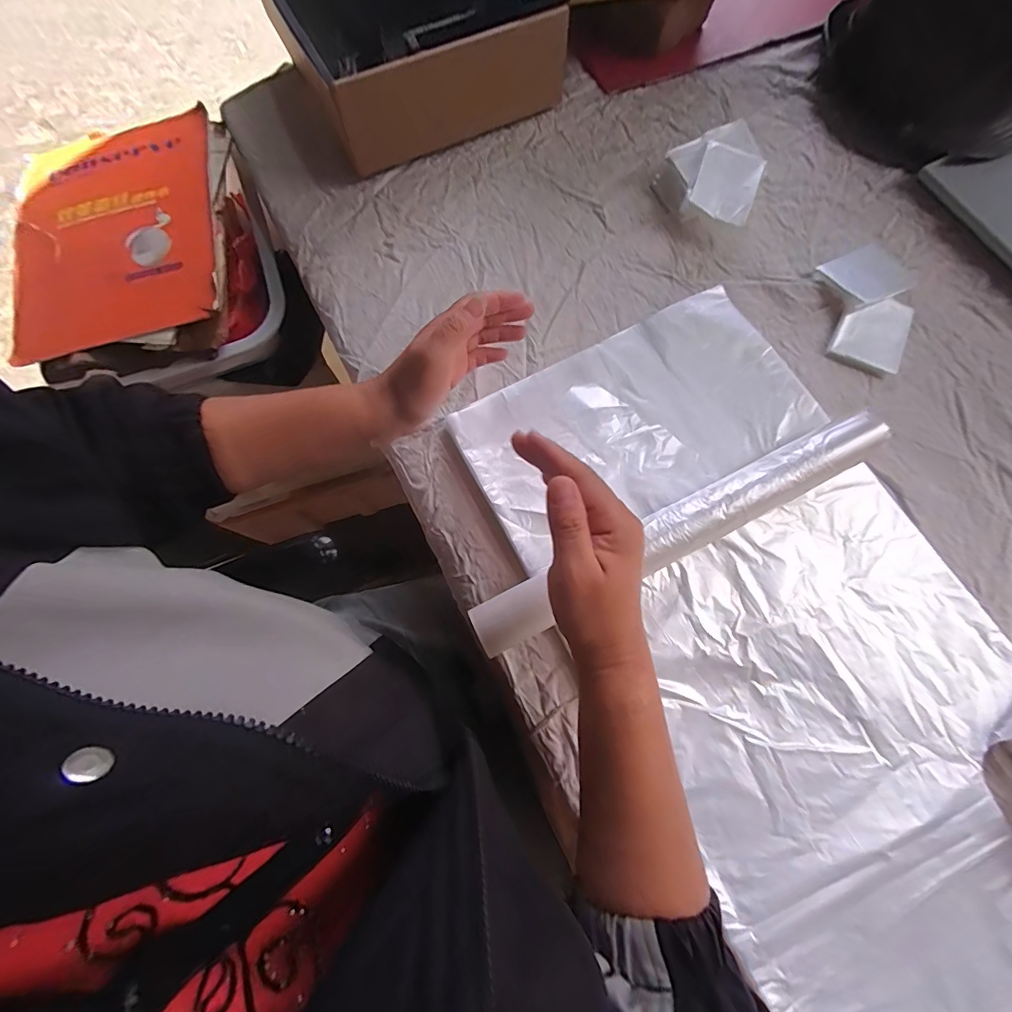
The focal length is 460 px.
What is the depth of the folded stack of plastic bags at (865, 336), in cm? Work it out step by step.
Edge pixels: (892, 298), (867, 371)
Real span: about 7.7 cm
Span in the image = sqrt((892 - 867)^2 + (371 - 298)^2) = 77 px
Distance from the camera = focal length * real span / span in the image = 460 * 7.7 / 77 = 46.0 cm
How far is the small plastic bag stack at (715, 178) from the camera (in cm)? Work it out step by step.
Edge pixels: (656, 174), (764, 173)
Real span: about 11.5 cm
Span in the image = sqrt((764 - 656)^2 + (174 - 173)^2) = 108 px
Distance from the camera = focal length * real span / span in the image = 460 * 11.5 / 108 = 49.0 cm
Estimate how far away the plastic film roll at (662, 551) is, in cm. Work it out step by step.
Edge pixels: (478, 636), (884, 422)
Real span: about 37.3 cm
Span in the image = sqrt((884 - 478)^2 + (636 - 422)^2) = 459 px
Distance from the camera = focal length * real span / span in the image = 460 * 37.3 / 459 = 37.4 cm
